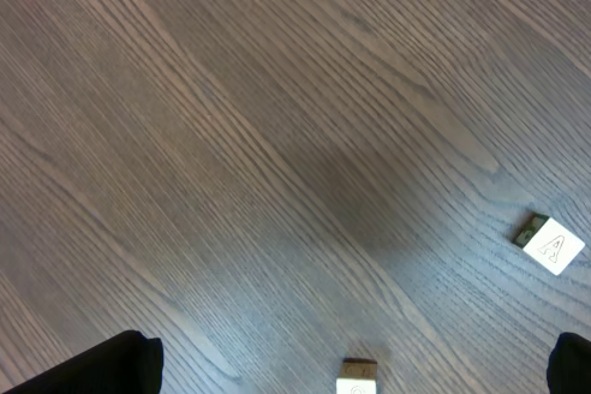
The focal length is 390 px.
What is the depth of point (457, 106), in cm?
29.8
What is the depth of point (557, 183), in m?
0.292
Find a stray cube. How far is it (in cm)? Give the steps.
Pixel: (356, 382)
Endpoints: (336, 387), (375, 388)
Size in the image = √((375 - 336)² + (388 - 387)²) = 39 px
True size ≈ 3.0 cm
Distance = focal length · true size / size in the image = 390 · 3.0 / 39 = 30.0 cm
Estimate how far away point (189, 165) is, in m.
0.336
